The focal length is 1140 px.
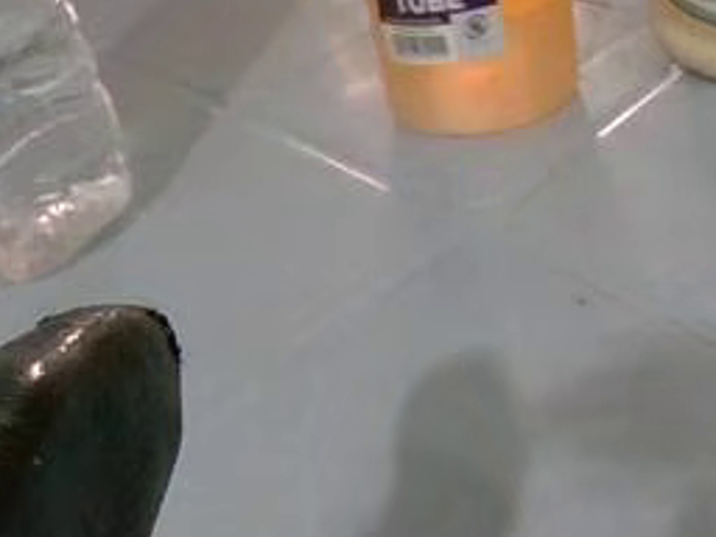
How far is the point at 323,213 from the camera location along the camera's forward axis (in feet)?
0.919

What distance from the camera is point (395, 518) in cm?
18.7

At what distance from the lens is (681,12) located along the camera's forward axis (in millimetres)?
281

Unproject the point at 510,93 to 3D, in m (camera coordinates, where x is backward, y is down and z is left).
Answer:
(-0.280, -0.043, -0.038)

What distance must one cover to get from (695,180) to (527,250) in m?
0.043

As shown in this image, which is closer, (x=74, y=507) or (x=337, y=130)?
(x=74, y=507)

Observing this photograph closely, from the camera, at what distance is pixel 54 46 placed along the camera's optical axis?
10.61 inches

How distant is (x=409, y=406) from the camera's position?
21.0cm

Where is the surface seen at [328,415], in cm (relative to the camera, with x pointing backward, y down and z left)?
(-21.4, 2.8, 0.5)

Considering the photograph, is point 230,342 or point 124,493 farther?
point 230,342

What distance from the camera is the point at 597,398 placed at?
199 mm

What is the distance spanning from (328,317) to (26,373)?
0.530ft

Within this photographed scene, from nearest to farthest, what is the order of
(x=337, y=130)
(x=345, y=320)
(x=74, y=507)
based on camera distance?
(x=74, y=507), (x=345, y=320), (x=337, y=130)

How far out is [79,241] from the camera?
285 mm

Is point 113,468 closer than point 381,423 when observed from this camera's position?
Yes

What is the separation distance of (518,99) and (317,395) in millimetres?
103

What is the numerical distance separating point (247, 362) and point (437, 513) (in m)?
0.065

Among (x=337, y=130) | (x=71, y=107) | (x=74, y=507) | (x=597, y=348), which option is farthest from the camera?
(x=337, y=130)

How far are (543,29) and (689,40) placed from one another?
1.51 inches

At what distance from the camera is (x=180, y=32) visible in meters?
0.420

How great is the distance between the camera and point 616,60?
31.2 centimetres

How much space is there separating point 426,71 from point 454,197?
0.033 metres

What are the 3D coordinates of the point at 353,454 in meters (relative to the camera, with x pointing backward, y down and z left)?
(-0.203, 0.033, 0.000)
